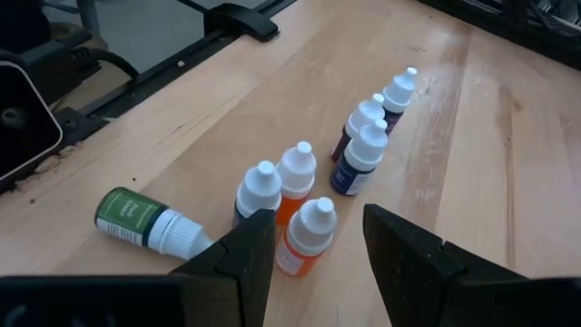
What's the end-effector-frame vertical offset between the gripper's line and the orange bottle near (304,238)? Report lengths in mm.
down 7

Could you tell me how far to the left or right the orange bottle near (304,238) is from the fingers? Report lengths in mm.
left 6

